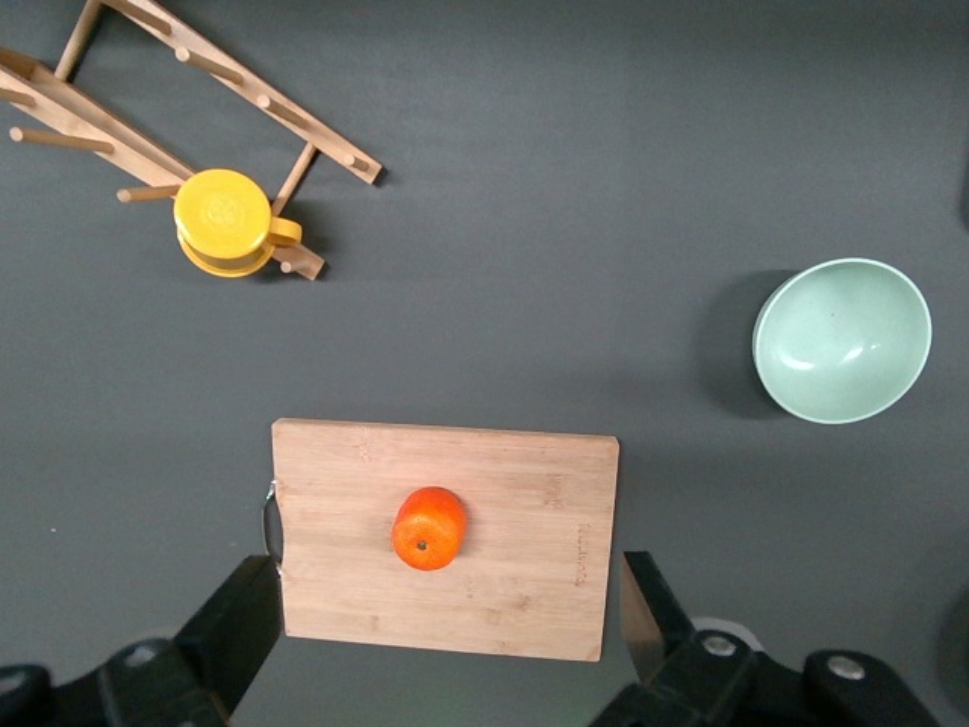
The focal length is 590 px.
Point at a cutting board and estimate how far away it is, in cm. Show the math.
Pixel: (523, 586)
Endpoints: (283, 529), (609, 549)
Apparent size = √((609 − 283)² + (549 − 529)²) = 327 px
Actual size ≈ 32.6 cm
Depth = focal length × actual size ÷ apparent size = 590 × 32.6 ÷ 327 = 58.8 cm
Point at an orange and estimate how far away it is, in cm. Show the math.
Pixel: (432, 521)
Endpoints: (416, 566), (442, 487)
Apparent size = √((442 − 416)² + (566 − 487)²) = 83 px
Actual size ≈ 7.4 cm
Depth = focal length × actual size ÷ apparent size = 590 × 7.4 ÷ 83 = 52.6 cm
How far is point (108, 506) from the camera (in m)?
0.613
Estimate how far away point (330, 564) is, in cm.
59.6
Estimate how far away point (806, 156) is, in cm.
48.9
